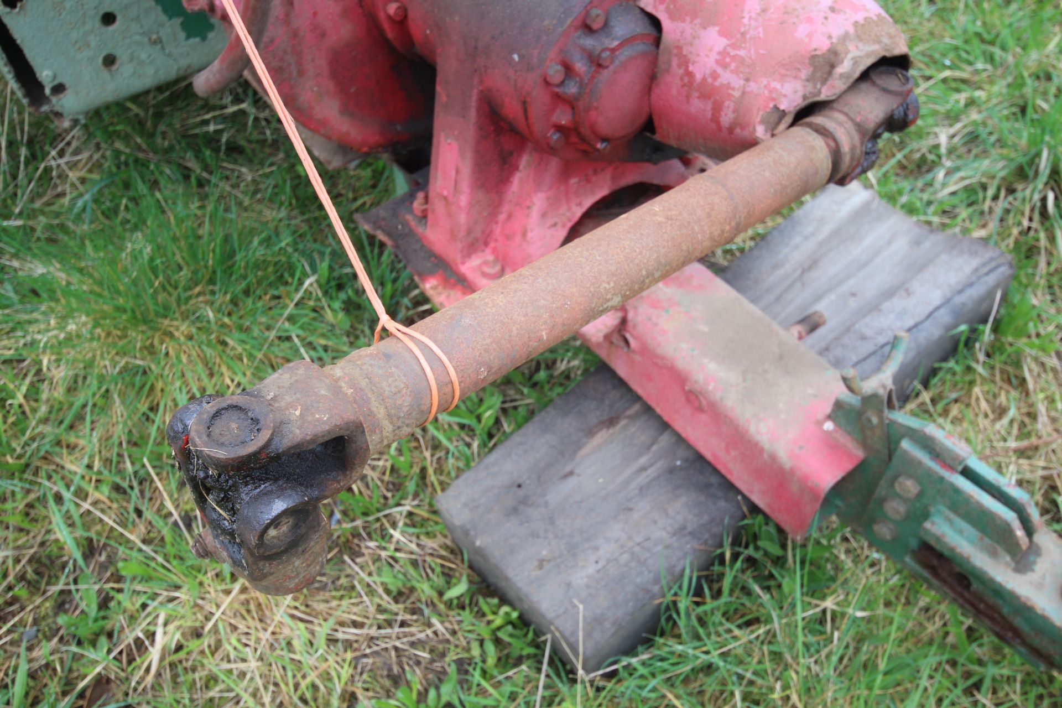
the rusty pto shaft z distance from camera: 0.97 m
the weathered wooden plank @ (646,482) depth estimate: 1.40 m
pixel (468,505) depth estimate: 1.39 m
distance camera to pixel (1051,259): 1.70 m
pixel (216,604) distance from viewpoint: 1.41 m
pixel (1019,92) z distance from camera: 1.85 m
